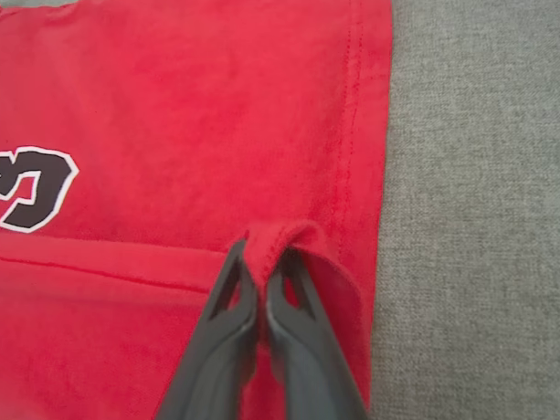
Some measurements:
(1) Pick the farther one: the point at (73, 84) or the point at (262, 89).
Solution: The point at (73, 84)
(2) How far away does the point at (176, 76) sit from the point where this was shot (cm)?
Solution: 19.5 cm
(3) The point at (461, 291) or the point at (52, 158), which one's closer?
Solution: The point at (461, 291)
